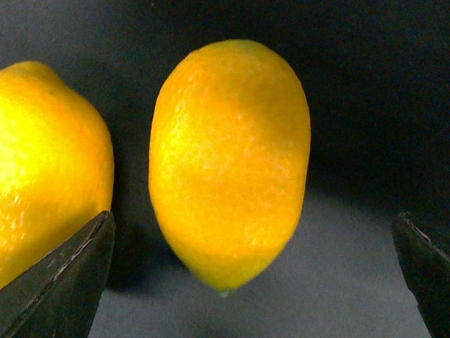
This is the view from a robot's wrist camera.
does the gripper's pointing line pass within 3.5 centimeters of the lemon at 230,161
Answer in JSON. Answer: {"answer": true}
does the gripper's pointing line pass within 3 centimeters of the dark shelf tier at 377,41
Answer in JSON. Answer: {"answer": false}
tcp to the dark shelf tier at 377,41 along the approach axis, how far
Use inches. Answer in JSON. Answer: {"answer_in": 3}
